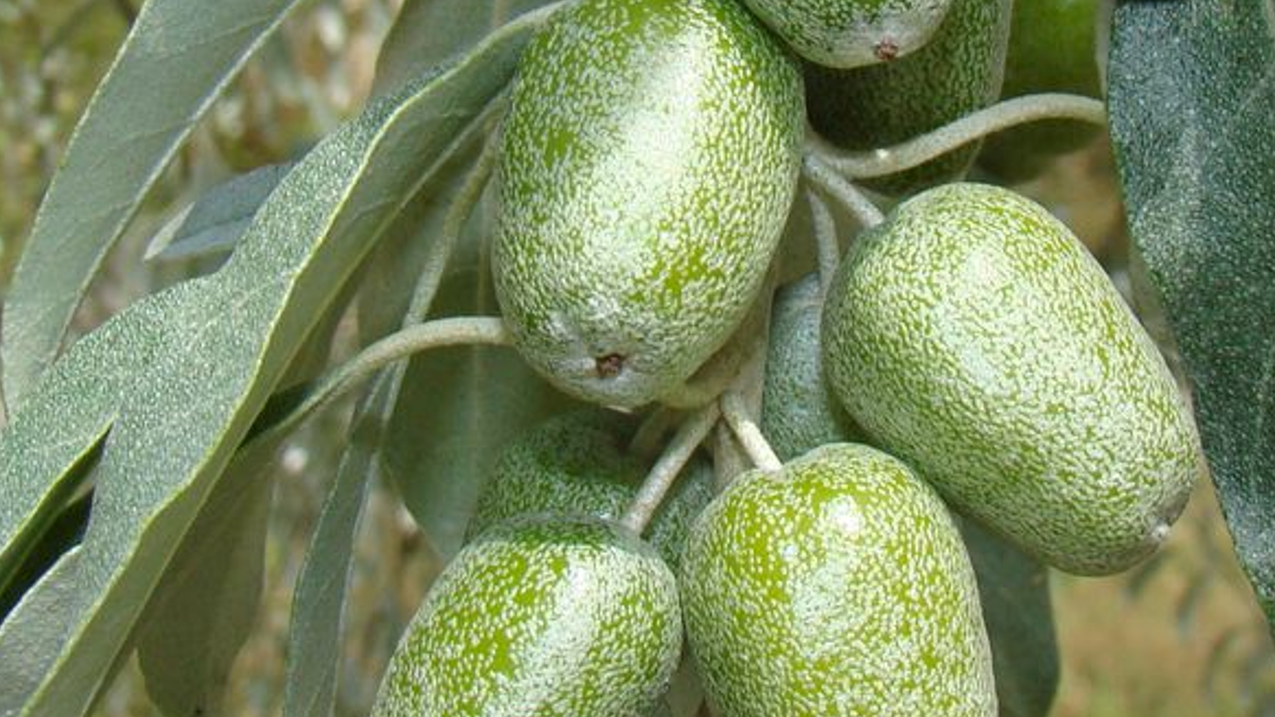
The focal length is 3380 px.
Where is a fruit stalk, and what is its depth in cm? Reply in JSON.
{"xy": [954, 137], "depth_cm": 16.3}
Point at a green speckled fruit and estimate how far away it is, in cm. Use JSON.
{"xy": [846, 661], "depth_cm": 14.5}
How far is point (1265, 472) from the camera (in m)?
0.157
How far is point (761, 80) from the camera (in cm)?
15.5
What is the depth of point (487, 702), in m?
0.149
